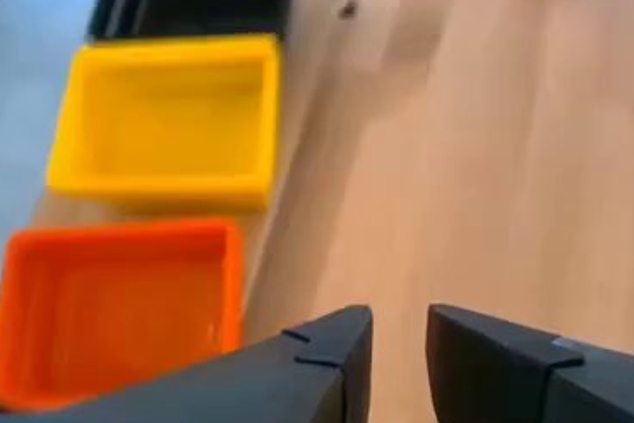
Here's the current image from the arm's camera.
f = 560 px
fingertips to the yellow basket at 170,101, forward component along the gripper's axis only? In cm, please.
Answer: 36.2 cm
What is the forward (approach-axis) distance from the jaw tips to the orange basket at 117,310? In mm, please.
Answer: 261 mm
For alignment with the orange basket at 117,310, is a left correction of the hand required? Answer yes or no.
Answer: yes
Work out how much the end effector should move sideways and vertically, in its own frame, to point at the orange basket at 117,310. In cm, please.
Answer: 17.9 cm left, then 13.0 cm down
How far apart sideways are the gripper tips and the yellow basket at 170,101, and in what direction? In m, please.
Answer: 0.157 m left
